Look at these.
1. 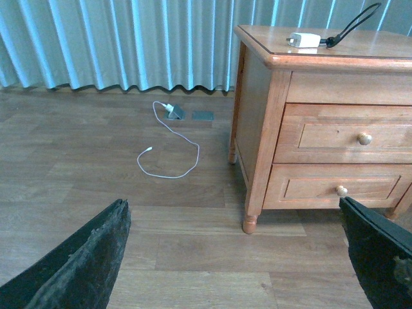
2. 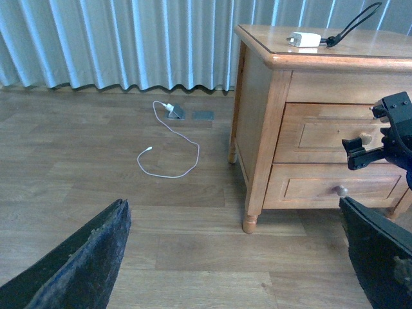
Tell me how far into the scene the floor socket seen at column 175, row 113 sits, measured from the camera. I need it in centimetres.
144.7 centimeters
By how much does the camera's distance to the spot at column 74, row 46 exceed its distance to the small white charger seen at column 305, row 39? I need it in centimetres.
107.3 centimeters
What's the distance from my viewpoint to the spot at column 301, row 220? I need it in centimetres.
80.4 centimeters
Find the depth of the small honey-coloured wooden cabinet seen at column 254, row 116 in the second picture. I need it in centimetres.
62.7 centimeters
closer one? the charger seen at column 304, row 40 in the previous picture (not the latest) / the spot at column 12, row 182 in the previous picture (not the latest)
the charger seen at column 304, row 40 in the previous picture (not the latest)
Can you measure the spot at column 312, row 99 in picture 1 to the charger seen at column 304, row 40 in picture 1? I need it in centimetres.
11.6 centimeters
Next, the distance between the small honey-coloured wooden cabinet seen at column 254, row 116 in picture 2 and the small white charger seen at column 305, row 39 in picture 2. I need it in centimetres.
19.8 centimeters
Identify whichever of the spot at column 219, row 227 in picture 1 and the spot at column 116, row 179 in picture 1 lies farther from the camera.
the spot at column 116, row 179 in picture 1
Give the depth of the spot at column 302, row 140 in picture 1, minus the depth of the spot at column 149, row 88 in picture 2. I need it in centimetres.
-121.8 centimeters
